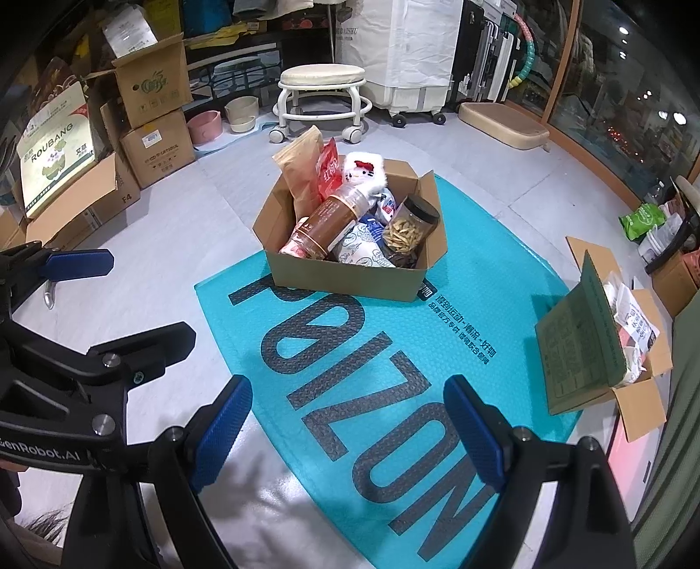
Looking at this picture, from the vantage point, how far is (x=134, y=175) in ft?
1.87

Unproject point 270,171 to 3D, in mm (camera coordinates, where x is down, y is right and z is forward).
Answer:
(-322, -214, 637)

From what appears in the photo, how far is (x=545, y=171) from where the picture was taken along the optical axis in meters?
0.80

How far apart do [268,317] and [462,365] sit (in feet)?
1.00

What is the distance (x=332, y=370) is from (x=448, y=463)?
0.688ft

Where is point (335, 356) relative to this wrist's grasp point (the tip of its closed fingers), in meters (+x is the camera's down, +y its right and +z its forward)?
(0.053, -0.024, 0.243)

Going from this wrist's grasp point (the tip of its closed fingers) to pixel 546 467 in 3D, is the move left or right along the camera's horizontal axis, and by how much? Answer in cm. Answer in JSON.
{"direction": "right", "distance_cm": 5.6}

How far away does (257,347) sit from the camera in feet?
1.22

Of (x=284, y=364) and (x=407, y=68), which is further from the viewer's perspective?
(x=407, y=68)

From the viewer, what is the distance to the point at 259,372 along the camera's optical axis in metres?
0.35

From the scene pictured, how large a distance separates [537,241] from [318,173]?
54.9 centimetres

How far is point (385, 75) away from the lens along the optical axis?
0.67 metres

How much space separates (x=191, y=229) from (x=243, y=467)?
19.27 inches

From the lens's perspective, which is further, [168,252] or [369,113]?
[369,113]

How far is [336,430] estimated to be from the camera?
1.029 ft

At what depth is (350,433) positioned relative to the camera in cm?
31.3

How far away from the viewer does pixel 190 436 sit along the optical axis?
0.07 meters

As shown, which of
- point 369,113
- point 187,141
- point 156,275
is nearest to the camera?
point 156,275

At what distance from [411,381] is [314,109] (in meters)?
1.09

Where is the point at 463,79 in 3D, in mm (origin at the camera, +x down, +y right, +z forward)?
(-1008, 530, 876)

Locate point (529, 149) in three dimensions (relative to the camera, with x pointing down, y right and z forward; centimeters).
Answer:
(-66.9, 82.8, 90.3)

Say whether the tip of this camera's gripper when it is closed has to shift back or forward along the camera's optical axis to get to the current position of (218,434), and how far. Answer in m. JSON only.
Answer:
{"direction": "back", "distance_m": 0.053}

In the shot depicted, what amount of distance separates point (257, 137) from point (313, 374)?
0.82 m

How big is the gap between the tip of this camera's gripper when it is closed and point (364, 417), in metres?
0.23

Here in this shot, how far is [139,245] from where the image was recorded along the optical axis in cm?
48.8

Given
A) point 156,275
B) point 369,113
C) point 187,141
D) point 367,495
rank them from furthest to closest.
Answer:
1. point 369,113
2. point 187,141
3. point 156,275
4. point 367,495

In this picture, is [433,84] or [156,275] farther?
[433,84]
